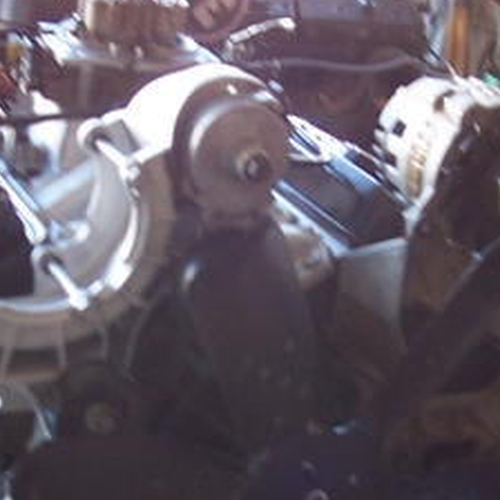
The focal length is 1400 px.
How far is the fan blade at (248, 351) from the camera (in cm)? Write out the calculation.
Opposite edges: (222, 232), (291, 431)
Physical span: about 14.6 cm
Apparent span = sqrt((291 - 222)^2 + (431 - 232)^2) = 211 px
Distance from the camera = focal length * physical span / apparent span = 1400 * 14.6 / 211 = 96.9 cm
